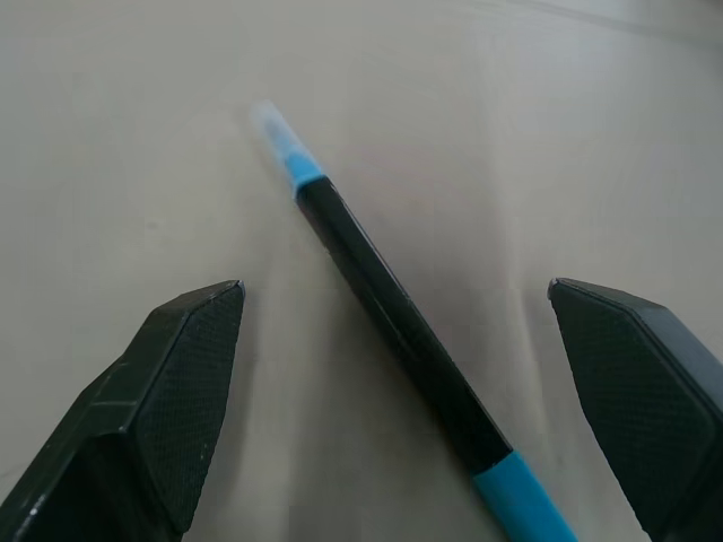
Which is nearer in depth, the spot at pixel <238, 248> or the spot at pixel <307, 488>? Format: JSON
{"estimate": "spot at pixel <307, 488>"}
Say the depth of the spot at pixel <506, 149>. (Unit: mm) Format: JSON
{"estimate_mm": 141}
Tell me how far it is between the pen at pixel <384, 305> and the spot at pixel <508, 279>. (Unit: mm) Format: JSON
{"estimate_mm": 37}
